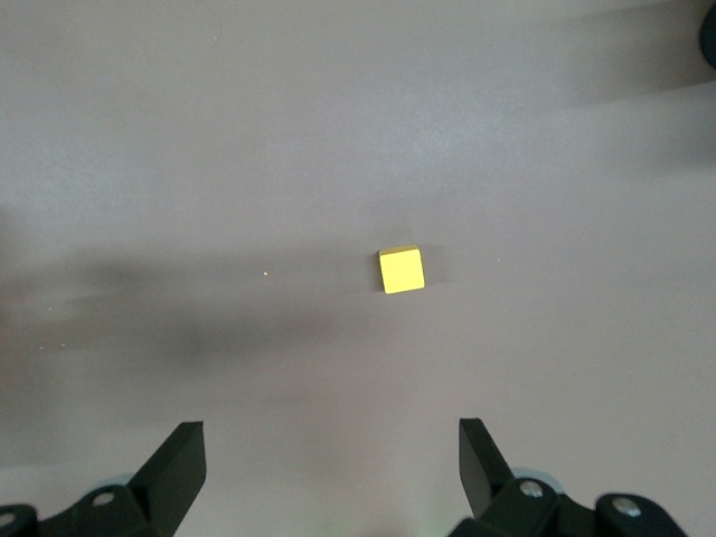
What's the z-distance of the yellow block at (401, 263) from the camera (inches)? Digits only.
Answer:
21.1
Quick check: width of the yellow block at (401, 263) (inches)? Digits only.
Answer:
2.0
